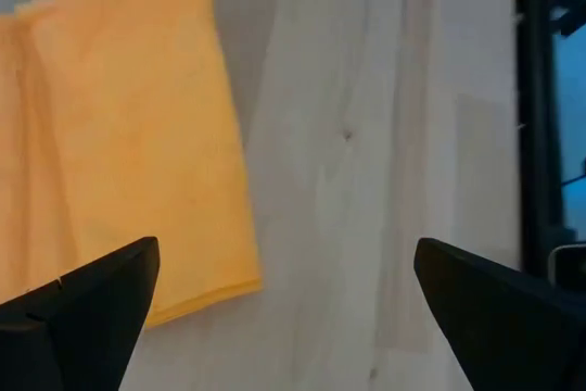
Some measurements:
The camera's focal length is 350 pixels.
What's the spacing between the jaw tips and the orange cloth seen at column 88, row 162?
1: 71.1 cm
2: 7.7 cm
3: 33.8 cm
4: 16.1 cm
Answer: 4: 16.1 cm
